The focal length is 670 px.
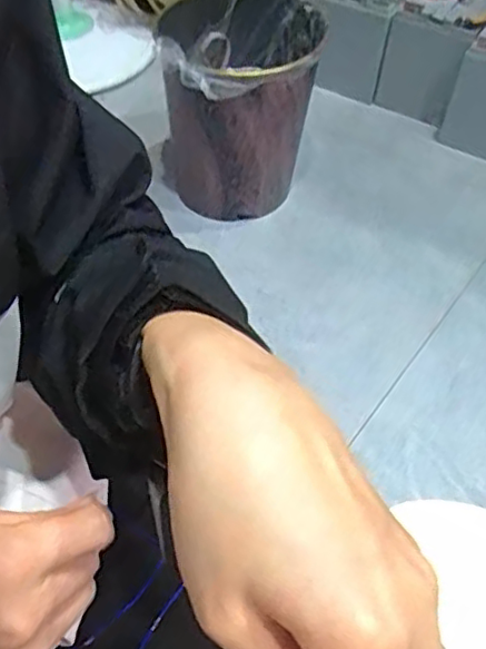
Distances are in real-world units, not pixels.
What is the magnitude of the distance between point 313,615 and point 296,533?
0.021 m

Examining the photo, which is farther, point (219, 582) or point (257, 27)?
point (257, 27)

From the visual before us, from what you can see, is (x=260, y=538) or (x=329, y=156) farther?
(x=329, y=156)

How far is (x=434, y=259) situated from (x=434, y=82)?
0.363 meters

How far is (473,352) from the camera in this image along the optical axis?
1023 millimetres

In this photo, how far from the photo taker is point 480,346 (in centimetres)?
101.8

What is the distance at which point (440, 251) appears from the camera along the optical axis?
1108 millimetres

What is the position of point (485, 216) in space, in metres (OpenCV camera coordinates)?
(0.378, -0.158, 1.166)

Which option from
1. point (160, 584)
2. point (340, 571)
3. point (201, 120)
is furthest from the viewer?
point (201, 120)

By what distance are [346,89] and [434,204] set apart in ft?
1.189

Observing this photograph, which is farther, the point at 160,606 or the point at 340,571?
the point at 160,606

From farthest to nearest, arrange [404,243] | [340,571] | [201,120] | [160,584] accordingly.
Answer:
[404,243] → [201,120] → [160,584] → [340,571]

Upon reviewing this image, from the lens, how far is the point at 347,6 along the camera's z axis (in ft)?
4.389

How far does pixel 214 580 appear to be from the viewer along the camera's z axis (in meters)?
0.173

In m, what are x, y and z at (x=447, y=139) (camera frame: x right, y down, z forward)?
(0.355, -0.312, 1.326)

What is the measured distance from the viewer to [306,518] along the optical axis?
17.4 cm

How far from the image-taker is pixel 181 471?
182 millimetres

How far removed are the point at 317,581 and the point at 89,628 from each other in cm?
33.4

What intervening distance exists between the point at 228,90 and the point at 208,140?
11.4cm

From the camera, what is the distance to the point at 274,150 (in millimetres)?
1105

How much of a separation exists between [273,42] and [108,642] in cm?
94.1

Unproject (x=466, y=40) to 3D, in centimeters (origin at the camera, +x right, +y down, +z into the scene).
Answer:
(34.4, -43.1, 121.2)

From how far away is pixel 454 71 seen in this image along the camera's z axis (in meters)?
1.251
